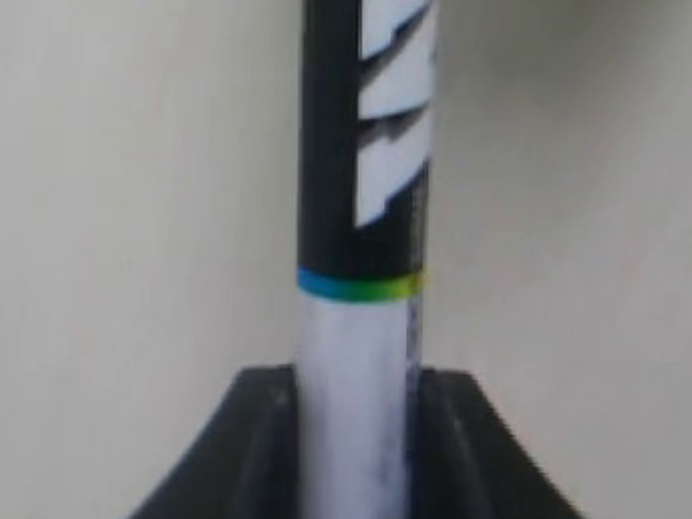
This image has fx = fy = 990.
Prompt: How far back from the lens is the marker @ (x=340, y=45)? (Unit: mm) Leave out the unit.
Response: 91

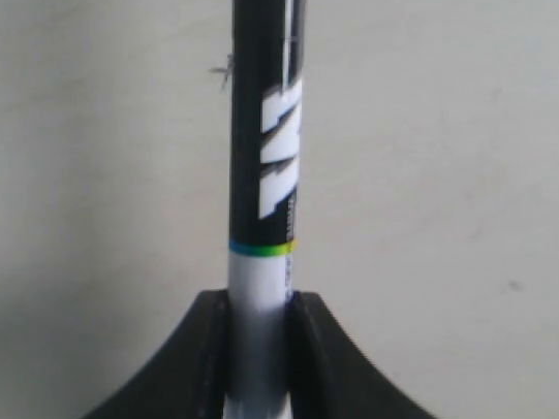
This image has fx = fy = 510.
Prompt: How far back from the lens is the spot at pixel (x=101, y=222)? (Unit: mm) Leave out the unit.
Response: 137

